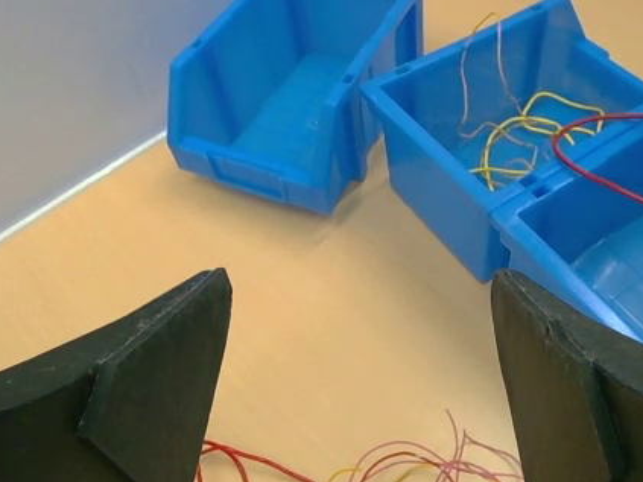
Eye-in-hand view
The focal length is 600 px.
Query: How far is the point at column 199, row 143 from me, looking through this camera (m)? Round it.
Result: About 0.50 m.
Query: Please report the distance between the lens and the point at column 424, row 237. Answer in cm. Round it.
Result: About 48 cm.
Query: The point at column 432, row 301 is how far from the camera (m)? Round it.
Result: About 0.44 m.
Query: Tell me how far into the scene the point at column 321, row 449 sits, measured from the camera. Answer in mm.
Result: About 393 mm.
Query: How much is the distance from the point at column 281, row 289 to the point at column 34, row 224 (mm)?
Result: About 241 mm.
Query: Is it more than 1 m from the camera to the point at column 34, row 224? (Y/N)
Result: N.
